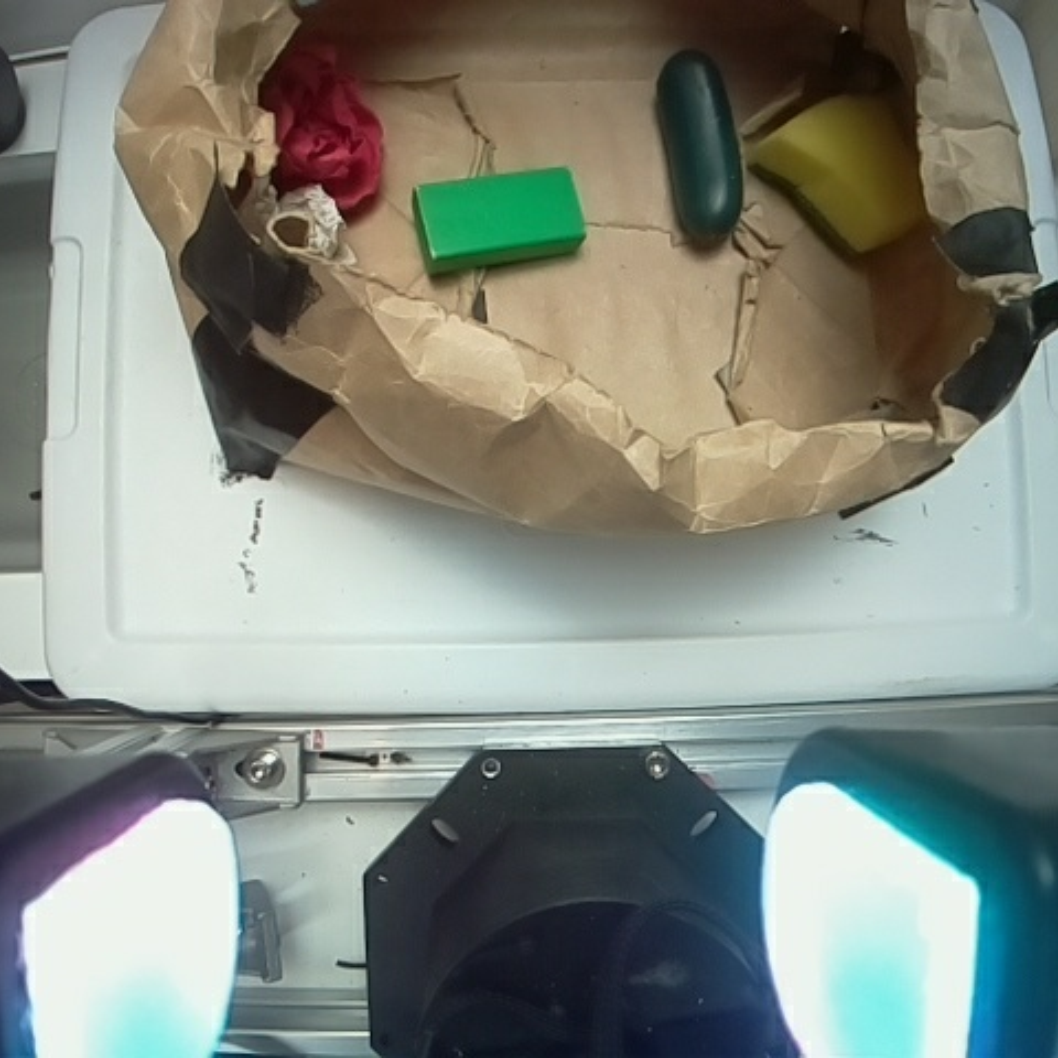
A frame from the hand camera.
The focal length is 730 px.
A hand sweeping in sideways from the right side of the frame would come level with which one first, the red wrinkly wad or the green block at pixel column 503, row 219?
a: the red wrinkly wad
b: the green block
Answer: b
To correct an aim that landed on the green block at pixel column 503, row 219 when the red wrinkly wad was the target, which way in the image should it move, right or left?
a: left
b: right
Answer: a
